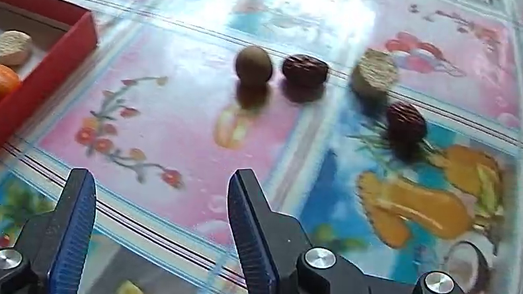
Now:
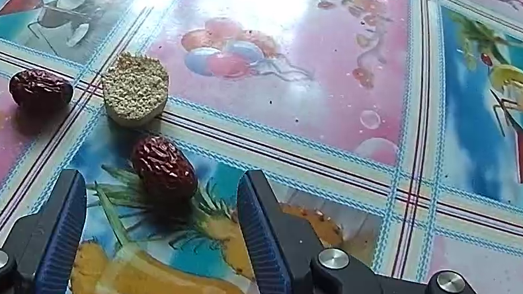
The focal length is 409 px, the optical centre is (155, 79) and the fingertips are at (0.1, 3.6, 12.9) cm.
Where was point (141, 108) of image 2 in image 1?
[384, 84]
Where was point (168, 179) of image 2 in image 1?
[420, 128]
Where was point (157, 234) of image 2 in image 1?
[405, 164]
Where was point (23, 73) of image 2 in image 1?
[297, 56]
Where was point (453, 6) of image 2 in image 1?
out of view
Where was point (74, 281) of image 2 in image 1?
[362, 198]
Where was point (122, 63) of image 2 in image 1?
[368, 54]
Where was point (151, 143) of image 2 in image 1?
[399, 106]
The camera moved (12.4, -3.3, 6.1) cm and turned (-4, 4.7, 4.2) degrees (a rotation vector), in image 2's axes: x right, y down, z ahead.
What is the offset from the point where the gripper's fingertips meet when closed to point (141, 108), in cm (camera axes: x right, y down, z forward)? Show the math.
Match in image 1: (384, 84)
Lens distortion: too large to triangulate
Depth by eye ~ 16.5 cm
Right of the camera = (x - centre x) * depth / focal length = (141 - 155) * 16.5 / 409 = -0.6 cm
Down from the camera = (y - centre y) * depth / focal length = (108 - 79) * 16.5 / 409 = 1.2 cm
From the fingertips = (right, down, depth) - fingertips = (-0.6, 1.2, 16.5) - (0.1, 3.6, 12.9) = (-0.7, -2.4, 3.6) cm
Between the fingers? no
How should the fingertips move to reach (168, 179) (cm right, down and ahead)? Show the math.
Match in image 1: (420, 128)
Lens distortion: too large to triangulate
Depth by eye ~ 14.2 cm
Right of the camera = (x - centre x) * depth / focal length = (168 - 155) * 14.2 / 409 = 0.5 cm
Down from the camera = (y - centre y) * depth / focal length = (179 - 79) * 14.2 / 409 = 3.5 cm
From the fingertips = (right, down, depth) - fingertips = (0.5, 3.5, 14.2) - (0.1, 3.6, 12.9) = (0.4, -0.1, 1.3) cm
Between the fingers? maybe
